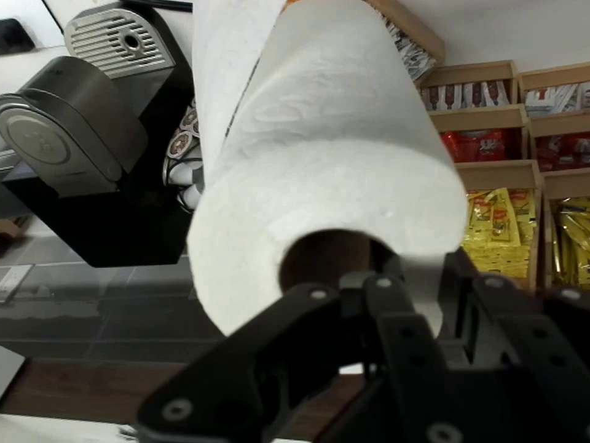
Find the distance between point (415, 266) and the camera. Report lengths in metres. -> 0.148 m
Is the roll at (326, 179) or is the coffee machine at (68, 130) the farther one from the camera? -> the coffee machine
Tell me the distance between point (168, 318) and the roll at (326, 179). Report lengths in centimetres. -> 88.7 cm
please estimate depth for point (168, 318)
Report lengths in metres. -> 0.953 m
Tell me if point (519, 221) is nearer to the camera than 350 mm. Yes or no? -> no
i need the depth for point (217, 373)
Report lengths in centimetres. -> 9.2 cm
